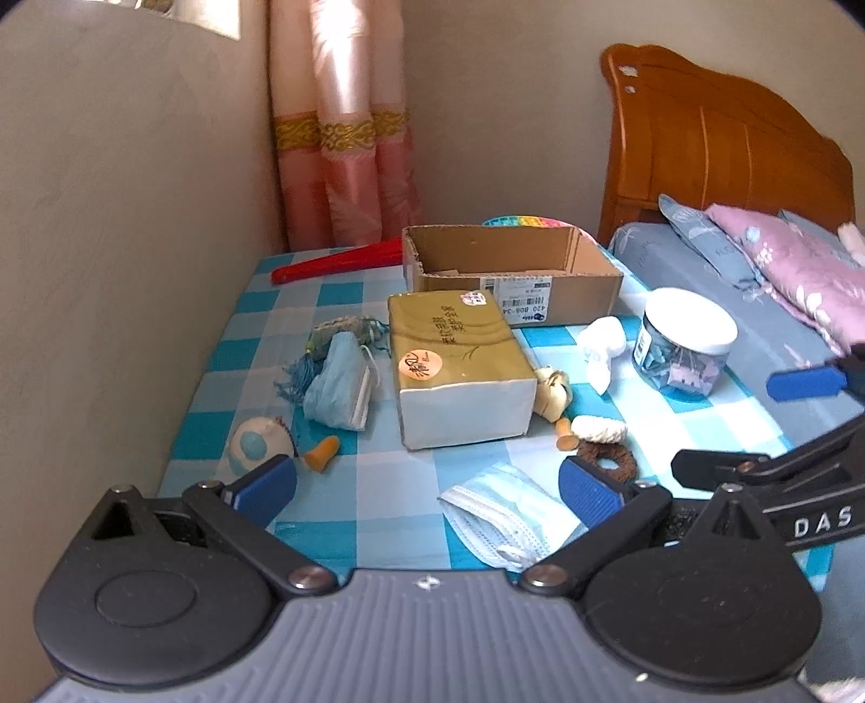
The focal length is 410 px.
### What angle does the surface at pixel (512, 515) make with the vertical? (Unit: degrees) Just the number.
70

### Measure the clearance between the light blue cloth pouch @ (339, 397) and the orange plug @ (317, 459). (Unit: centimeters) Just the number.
1.2

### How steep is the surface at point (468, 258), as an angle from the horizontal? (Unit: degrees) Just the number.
84

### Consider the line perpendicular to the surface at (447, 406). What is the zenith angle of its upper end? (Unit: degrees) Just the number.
87

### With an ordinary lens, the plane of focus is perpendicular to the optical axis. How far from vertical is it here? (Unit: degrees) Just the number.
37

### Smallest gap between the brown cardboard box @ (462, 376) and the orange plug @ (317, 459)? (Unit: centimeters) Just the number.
4.7

